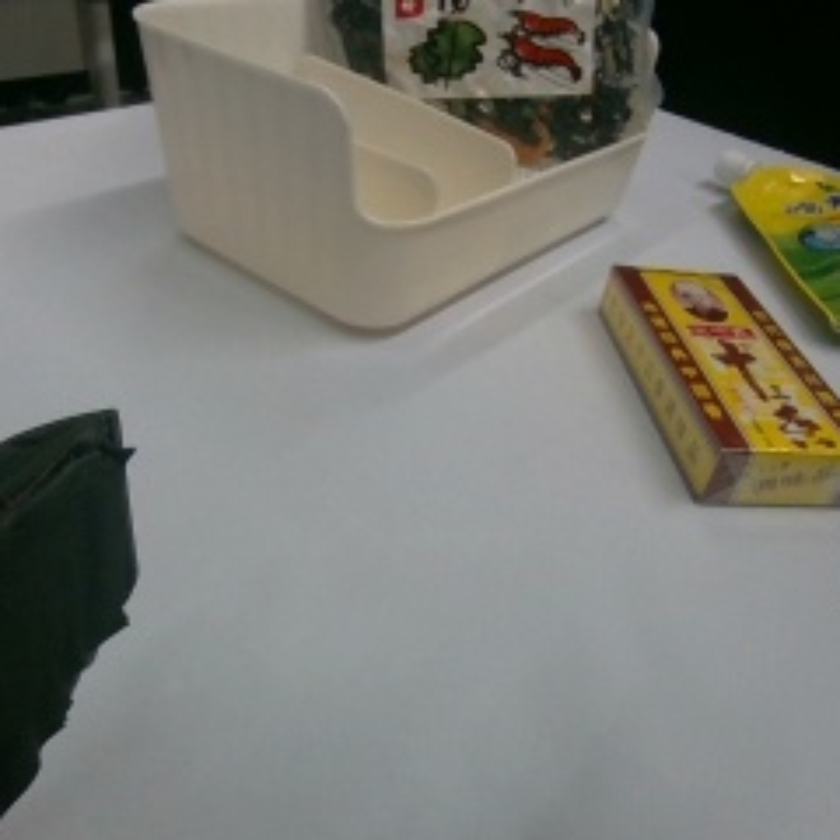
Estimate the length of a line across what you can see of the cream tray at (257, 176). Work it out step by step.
Actual size ≈ 17.9 cm
Opposite edges: (151, 87), (542, 249)
Size in the image = √((542 − 151)² + (249 − 87)²) = 423 px
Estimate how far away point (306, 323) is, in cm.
29.9
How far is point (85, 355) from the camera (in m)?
0.265
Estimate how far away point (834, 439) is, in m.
0.243
